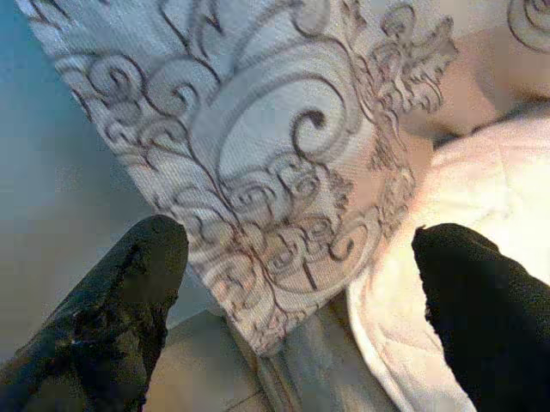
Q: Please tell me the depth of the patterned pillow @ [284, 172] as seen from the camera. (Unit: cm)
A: 16.5 cm or so.
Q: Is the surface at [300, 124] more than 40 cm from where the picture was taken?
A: no
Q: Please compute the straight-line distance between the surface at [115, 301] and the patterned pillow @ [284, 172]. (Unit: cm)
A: Somewhere around 11.2 cm.
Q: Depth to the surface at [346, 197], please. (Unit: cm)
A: Roughly 19.3 cm from the viewpoint.
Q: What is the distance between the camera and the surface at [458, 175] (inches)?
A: Roughly 11.7 in.
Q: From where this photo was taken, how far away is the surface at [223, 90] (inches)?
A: It's 5.6 in away.
